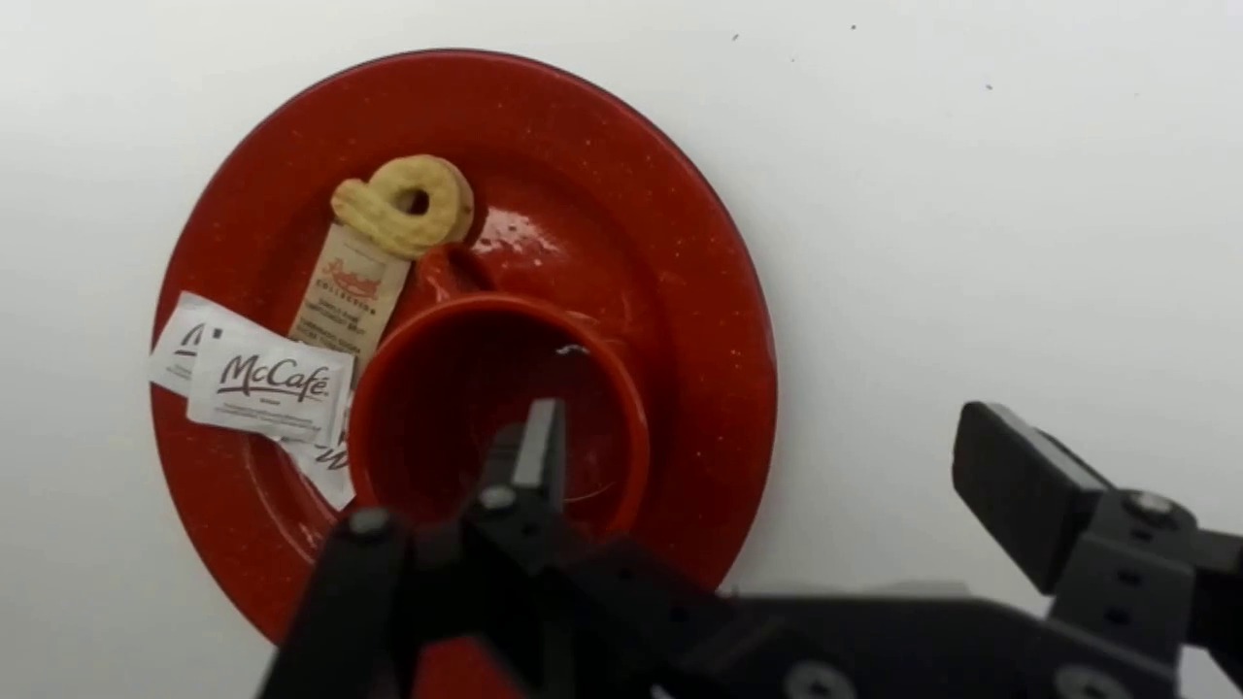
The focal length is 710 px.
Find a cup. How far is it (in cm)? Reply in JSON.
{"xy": [493, 350], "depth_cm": 28.8}
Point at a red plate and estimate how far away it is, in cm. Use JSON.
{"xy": [606, 234], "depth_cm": 27.4}
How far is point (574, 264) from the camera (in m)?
0.280
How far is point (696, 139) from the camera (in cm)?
26.9
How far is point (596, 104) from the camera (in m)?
0.259
